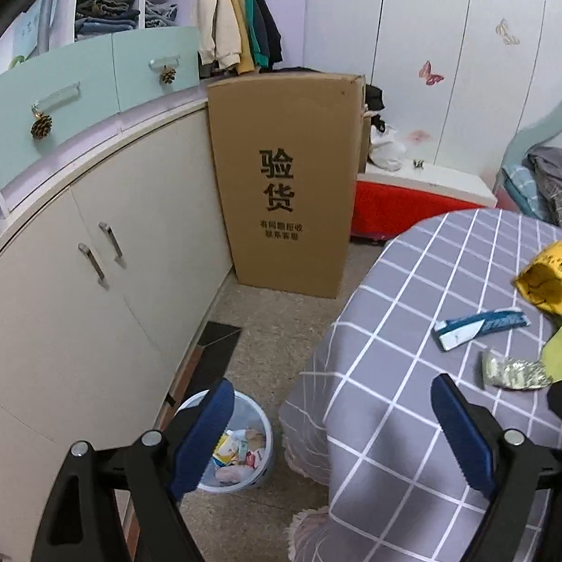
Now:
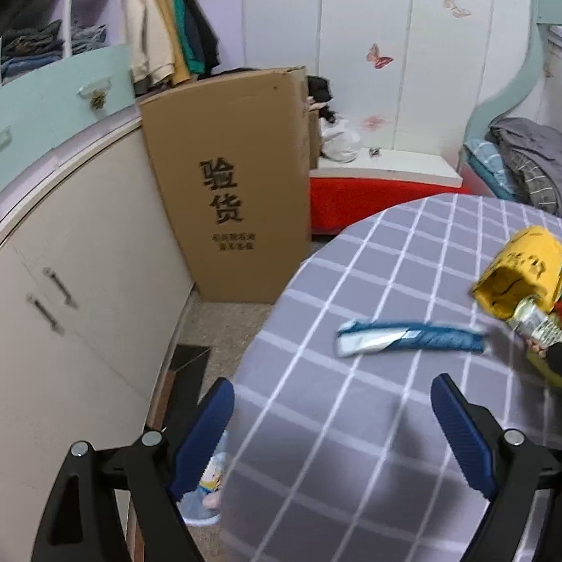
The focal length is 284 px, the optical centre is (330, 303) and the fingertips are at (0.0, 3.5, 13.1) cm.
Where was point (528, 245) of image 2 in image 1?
[557, 252]
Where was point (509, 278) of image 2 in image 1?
[541, 276]
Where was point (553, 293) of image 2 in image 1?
out of view
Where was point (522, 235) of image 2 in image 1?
[552, 245]
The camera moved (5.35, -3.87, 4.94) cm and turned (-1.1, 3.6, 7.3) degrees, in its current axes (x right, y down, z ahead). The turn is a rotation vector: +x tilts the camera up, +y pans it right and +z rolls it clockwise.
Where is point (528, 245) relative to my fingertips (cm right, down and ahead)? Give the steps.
Same point in image 1: (557, 252)
Lens distortion: too large to triangulate
Estimated depth ≈ 17.6 cm
Right of the camera ≈ 15.2 cm
Down from the camera ≈ -4.5 cm
From the fingertips = (right, down, depth) − fingertips = (15.2, -4.5, 17.6) − (0.0, 3.5, 13.1) = (15.2, -8.0, 4.5) cm
Between the fingers? no
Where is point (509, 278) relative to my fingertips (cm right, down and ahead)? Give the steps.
Same point in image 1: (541, 276)
Lens distortion: too large to triangulate
Estimated depth ≈ 18.0 cm
Right of the camera ≈ 13.3 cm
Down from the camera ≈ -1.9 cm
From the fingertips = (right, down, depth) − fingertips = (13.3, -1.9, 18.0) − (0.0, 3.5, 13.1) = (13.3, -5.4, 4.9) cm
Between the fingers? no
